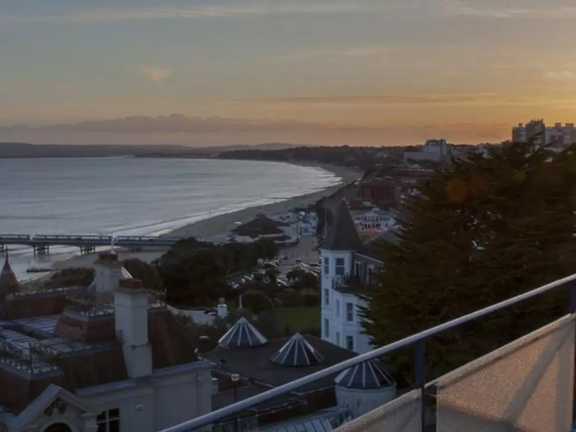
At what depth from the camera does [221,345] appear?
32092 millimetres

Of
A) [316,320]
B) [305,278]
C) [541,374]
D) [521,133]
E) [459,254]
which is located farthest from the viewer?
[305,278]

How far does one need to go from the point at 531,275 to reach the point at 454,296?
1.35 m

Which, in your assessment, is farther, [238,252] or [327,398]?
[238,252]

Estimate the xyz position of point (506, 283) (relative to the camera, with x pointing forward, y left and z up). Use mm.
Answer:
(15015, -3732, -1157)

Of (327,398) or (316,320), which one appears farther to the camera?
(316,320)

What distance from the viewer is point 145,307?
72.2 ft

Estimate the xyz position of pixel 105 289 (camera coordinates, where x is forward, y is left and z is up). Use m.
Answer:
(30.05, 6.23, -2.51)

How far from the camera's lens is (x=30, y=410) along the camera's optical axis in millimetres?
18460

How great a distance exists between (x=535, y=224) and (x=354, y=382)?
27.0 ft

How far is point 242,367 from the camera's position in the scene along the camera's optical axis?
28.6 meters

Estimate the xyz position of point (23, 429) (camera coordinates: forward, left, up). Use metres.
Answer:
(18.33, 5.49, -4.45)

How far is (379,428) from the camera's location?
258 cm

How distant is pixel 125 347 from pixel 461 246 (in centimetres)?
997

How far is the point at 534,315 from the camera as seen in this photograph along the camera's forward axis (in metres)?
13.1

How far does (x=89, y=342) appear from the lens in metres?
22.6

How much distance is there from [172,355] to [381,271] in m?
7.79

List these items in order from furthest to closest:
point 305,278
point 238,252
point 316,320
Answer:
point 238,252 > point 305,278 > point 316,320

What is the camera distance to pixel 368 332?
667 inches

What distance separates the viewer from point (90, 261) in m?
77.2

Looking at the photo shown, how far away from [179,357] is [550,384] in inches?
778

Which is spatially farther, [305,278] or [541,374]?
[305,278]

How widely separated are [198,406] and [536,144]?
1125cm
